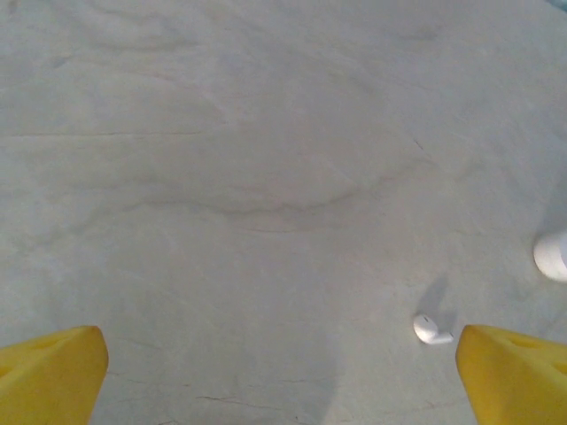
[request] How much distance separates the camera from the surface at (26, 298)? A rough figure will do. Reply in plain English.
[reply] Somewhere near 17 centimeters.
[request] Could you estimate how far the surface at (291, 220) is from the camera? A rough figure will do. Reply in plain English.
[reply] 23 centimeters.
[request] In this picture, how far from the camera is the surface at (496, 319)? A rough figure will do. Reply in plain English.
[reply] The depth is 27 centimeters.
[request] How far off is the surface at (562, 240) from whoever took this picture? A rough figure will do. Reply in plain English.
[reply] The depth is 28 centimeters.
